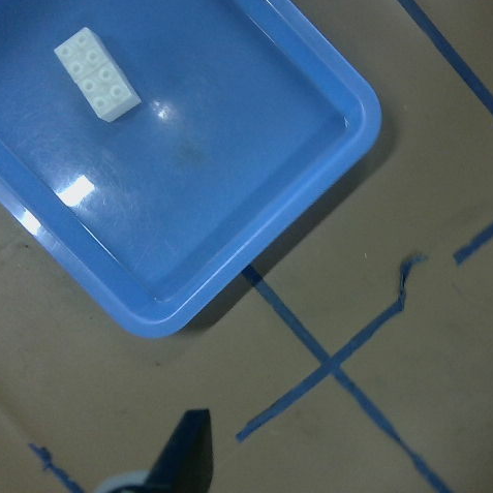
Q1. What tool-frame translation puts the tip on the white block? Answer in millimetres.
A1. 196 to the left, 180 up, 233 forward

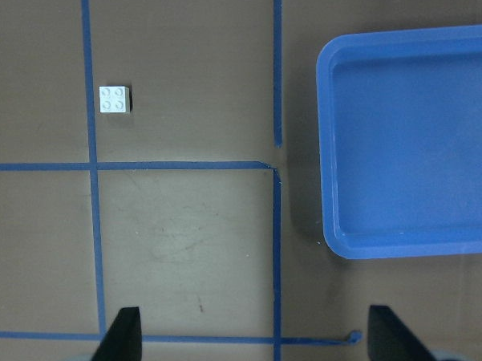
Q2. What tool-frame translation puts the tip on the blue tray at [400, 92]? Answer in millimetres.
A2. 198 to the right, 126 up, 314 forward

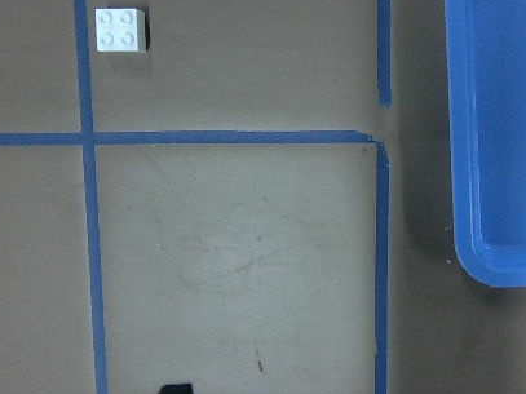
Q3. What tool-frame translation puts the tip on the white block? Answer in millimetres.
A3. 182 to the left, 137 up, 323 forward

